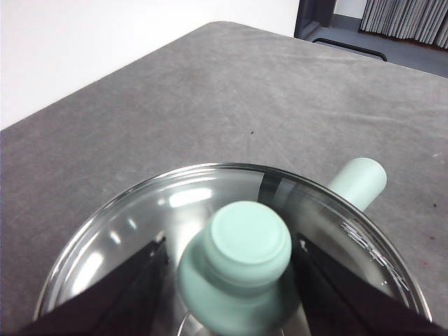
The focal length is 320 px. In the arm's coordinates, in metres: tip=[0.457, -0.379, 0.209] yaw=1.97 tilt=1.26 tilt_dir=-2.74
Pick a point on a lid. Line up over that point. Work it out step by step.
Lid: at (173, 203)
Going straight down, the gripper lands at: (231, 244)
Offset right in the picture ~ -0.034 m
Offset up in the picture ~ 0.054 m
Picture right, in the arm's axes = (cos(yaw), sin(yaw)) = (cos(1.97), sin(1.97)) = (-0.389, 0.921)
Picture up, in the arm's axes = (-sin(yaw), cos(yaw)) = (-0.921, -0.389)
Move = offset right * picture right + offset up * picture up = -0.034 * (-0.389, 0.921) + 0.054 * (-0.921, -0.389) = (-0.037, -0.052) m
Goal = tip + move = (0.457, -0.379) + (-0.037, -0.052) = (0.420, -0.431) m
Distance to move = sqrt((-0.037)**2 + (-0.052)**2) = 0.064 m
Lined up before moving (within 0.02 m)? 0.064 >= 0.02, so no
